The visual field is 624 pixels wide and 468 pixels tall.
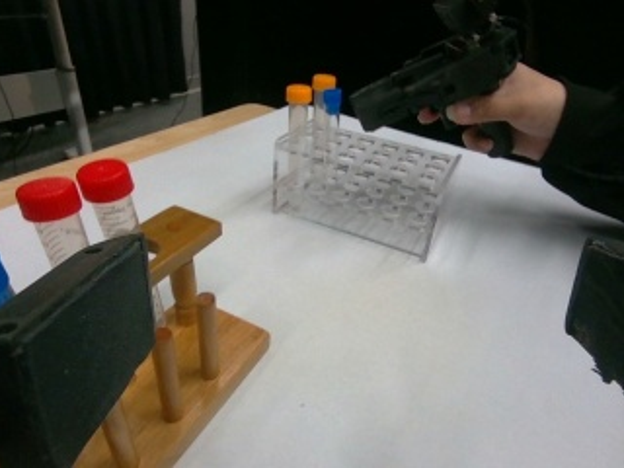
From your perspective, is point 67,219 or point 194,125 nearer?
point 67,219

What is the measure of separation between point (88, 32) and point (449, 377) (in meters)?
2.380

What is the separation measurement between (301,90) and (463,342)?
0.767 feet

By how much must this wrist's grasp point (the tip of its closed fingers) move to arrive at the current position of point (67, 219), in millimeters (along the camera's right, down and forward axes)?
(-107, -13, 53)

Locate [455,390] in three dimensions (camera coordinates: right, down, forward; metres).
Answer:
(0.088, 0.096, 0.257)

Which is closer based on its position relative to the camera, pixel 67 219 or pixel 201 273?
pixel 67 219

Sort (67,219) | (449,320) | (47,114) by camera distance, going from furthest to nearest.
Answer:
(47,114) > (449,320) > (67,219)

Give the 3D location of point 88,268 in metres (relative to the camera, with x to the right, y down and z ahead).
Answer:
(-0.038, 0.006, 0.073)

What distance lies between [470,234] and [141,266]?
1.228ft

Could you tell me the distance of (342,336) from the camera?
0.288 m

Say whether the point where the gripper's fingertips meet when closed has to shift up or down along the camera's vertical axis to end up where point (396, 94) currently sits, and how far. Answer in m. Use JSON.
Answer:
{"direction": "up", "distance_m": 0.123}

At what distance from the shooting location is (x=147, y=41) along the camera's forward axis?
7.604 ft

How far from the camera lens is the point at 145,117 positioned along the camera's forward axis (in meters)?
2.313

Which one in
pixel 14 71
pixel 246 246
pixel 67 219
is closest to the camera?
pixel 67 219

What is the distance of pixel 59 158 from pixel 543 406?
204.7 centimetres

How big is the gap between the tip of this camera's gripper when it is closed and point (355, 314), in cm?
20.1

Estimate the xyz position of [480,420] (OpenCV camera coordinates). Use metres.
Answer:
(0.097, 0.108, 0.241)

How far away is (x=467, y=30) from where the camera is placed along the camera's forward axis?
0.333 m

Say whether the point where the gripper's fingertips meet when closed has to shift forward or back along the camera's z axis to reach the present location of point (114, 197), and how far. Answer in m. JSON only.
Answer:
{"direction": "forward", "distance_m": 0.066}

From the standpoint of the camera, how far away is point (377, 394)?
0.251m

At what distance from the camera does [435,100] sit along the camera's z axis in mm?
333

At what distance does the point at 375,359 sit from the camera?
10.74 inches

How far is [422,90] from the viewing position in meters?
0.332

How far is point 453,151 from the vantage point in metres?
0.586

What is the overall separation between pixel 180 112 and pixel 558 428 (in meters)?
2.482

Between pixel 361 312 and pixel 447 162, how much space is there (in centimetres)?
16.3

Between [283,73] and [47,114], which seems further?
[47,114]
